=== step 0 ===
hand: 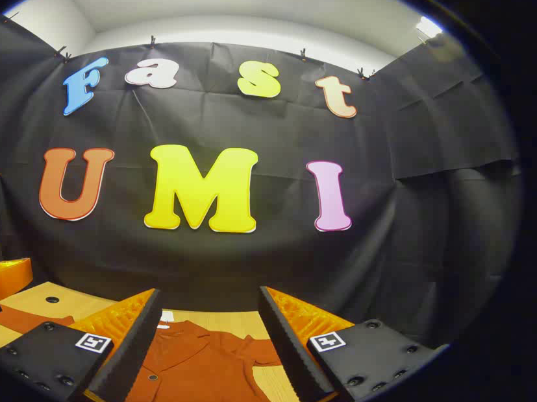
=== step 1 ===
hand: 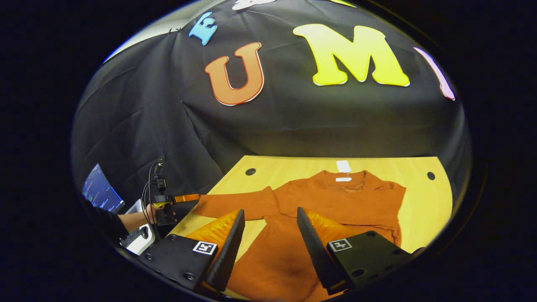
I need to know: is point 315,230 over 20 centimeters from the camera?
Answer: no
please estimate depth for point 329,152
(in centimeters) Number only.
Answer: 53.8
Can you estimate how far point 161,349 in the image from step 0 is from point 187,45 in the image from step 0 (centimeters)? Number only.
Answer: 138.5
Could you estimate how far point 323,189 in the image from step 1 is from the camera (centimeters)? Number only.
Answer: 42.7
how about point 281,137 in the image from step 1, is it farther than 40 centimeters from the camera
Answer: yes
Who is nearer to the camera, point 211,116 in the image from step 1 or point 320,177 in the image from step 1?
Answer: point 320,177 in the image from step 1
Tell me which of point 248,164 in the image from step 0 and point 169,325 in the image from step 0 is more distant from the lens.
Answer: point 248,164 in the image from step 0
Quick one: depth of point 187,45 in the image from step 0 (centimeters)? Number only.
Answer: 69.7
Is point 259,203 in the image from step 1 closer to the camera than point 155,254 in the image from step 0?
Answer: yes
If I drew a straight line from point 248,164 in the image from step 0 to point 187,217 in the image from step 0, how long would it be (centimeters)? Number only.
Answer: 29.5
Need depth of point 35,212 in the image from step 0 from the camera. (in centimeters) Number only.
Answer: 38.7
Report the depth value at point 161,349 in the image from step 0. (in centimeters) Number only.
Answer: 36.0
